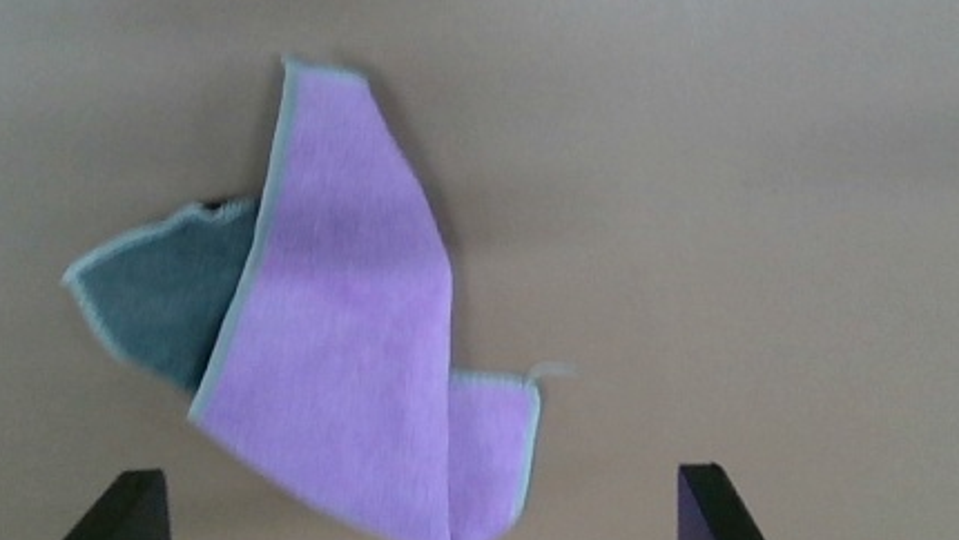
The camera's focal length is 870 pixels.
Operator: The towel seen at (351, 338): left or right of the hand?
Robot: Left.
Operator: Ignoring left-right and up-down, how far ahead of the fingers along the gripper's axis is the towel seen at (351, 338)?
Robot: 9 inches.
